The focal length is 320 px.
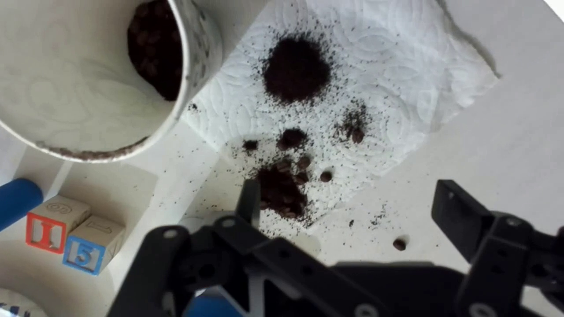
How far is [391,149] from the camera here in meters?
0.239

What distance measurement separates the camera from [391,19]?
0.691 feet

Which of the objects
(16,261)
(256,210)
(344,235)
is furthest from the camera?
(16,261)

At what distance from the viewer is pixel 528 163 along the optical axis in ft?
0.780

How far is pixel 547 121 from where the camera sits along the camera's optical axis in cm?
22.7

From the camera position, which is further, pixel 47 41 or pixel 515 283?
pixel 47 41

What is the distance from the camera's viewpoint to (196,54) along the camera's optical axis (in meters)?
0.125

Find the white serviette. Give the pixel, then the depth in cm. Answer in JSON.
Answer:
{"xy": [387, 66], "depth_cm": 22.0}

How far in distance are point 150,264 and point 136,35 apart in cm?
16.9

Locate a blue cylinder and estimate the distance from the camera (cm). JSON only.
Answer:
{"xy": [18, 202], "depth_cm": 24.7}

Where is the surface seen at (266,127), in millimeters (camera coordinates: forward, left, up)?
(238, 13, 24)

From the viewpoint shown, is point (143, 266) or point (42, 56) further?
point (42, 56)

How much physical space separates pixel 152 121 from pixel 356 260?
19.7 cm

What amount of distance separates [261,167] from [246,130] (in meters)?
0.031

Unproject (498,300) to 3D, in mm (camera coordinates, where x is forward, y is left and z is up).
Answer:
(71, -47, -31)

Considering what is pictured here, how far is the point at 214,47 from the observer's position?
0.605 ft

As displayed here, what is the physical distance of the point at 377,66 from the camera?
8.68 inches

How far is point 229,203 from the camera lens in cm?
26.1

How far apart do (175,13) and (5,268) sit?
0.323 meters
